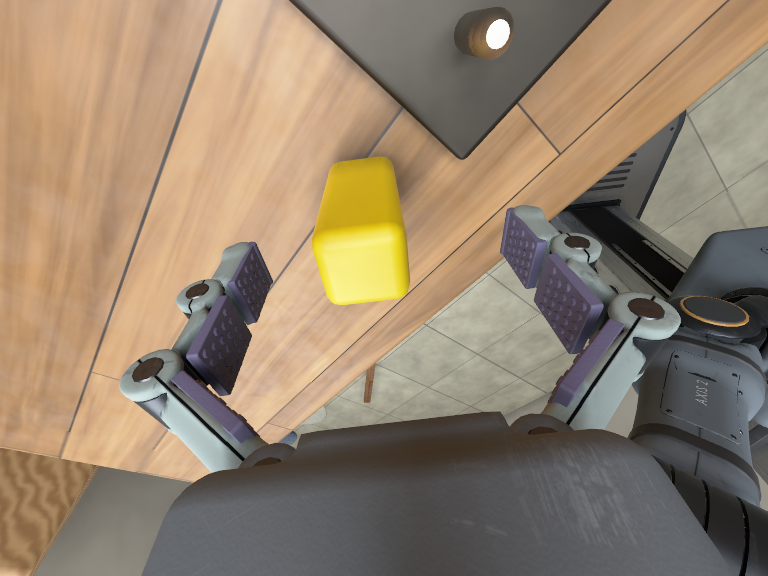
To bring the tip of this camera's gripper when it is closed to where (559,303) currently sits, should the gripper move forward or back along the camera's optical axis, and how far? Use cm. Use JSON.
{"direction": "back", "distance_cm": 3.9}

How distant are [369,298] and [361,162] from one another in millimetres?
120

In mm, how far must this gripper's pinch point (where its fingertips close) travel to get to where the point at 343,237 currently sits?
35

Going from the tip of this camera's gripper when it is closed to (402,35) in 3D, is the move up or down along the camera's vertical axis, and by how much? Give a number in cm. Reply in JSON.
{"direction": "up", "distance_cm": 14.5}

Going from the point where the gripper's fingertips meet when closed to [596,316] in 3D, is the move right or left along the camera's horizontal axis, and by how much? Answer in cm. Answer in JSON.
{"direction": "right", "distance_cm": 6.0}

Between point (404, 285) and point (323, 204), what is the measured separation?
0.239 feet

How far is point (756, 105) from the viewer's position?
1027 millimetres

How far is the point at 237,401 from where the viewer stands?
492mm

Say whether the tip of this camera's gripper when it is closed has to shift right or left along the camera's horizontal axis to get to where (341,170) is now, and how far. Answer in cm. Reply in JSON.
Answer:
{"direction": "left", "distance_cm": 3.2}

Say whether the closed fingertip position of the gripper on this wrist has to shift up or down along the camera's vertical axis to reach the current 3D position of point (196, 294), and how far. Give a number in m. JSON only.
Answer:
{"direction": "down", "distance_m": 0.021}

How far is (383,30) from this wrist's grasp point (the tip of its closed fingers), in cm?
15.9

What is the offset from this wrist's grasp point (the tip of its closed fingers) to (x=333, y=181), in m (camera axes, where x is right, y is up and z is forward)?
(-0.036, 0.057, 0.084)

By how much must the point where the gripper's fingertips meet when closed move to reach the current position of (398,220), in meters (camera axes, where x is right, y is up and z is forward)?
(0.009, 0.018, 0.033)

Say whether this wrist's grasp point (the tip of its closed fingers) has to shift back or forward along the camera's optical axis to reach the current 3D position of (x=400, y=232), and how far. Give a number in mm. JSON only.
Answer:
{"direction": "forward", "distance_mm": 28}

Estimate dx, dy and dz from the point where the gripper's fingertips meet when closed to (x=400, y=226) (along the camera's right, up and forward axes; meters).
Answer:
(0.010, 0.014, 0.030)

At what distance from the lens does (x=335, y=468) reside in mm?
48

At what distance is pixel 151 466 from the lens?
2.073 ft

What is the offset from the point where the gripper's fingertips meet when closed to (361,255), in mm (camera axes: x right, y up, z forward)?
(-12, -1, 30)

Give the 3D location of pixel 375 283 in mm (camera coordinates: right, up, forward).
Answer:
(-5, 3, 182)

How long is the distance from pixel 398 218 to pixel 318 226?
0.045 m
